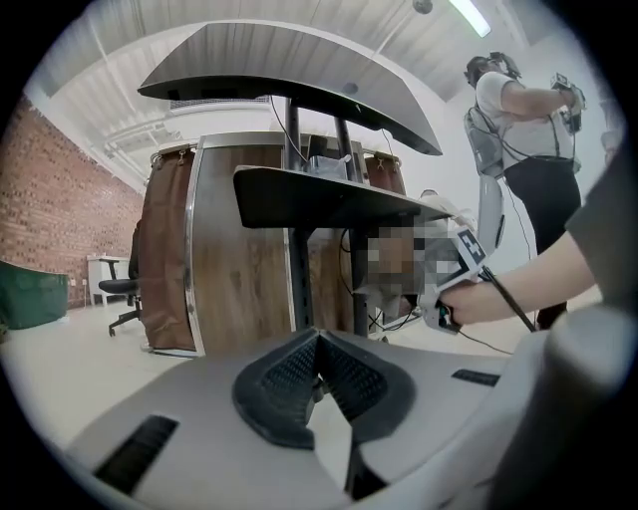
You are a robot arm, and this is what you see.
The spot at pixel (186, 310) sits 0.458 metres from the camera.
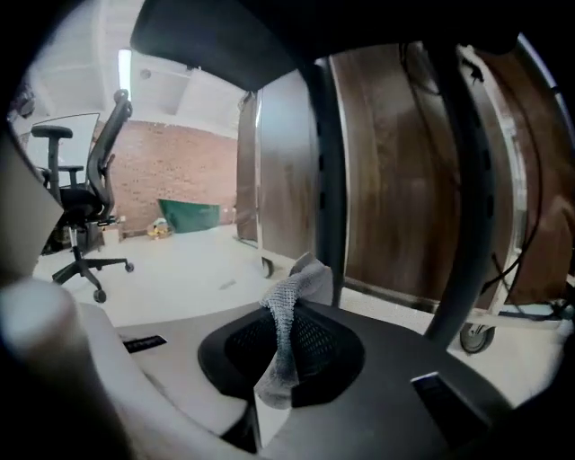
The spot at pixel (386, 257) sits 0.248 metres from the camera.
